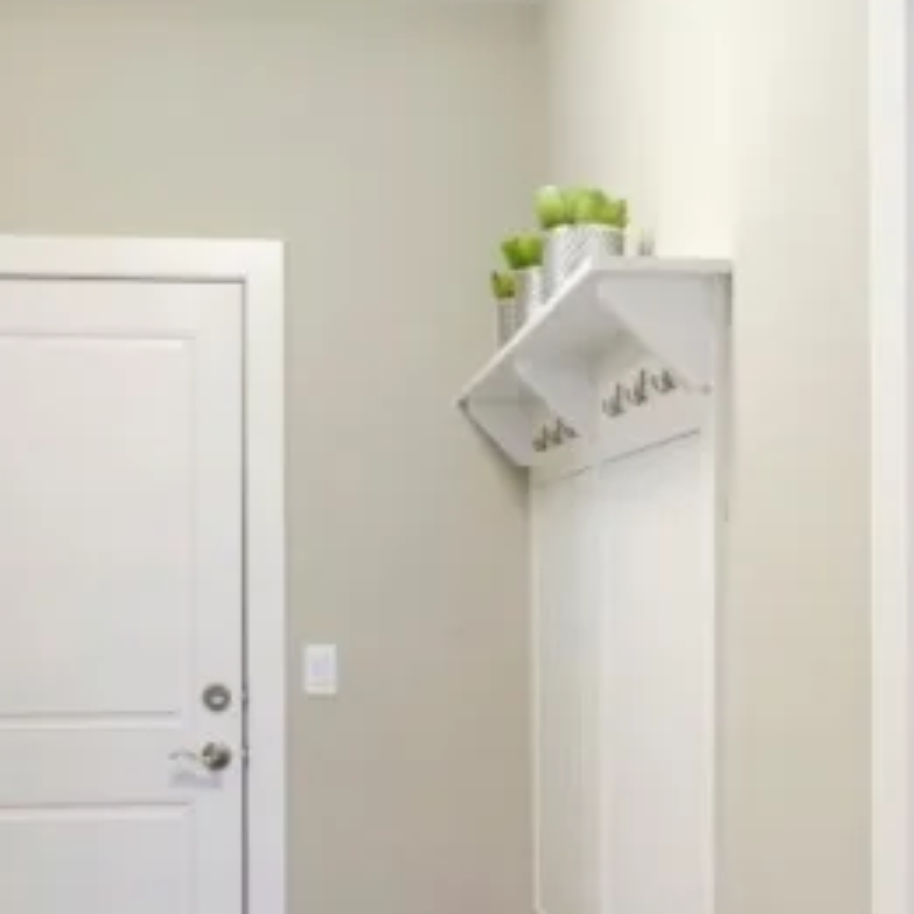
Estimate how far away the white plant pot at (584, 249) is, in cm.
232.6
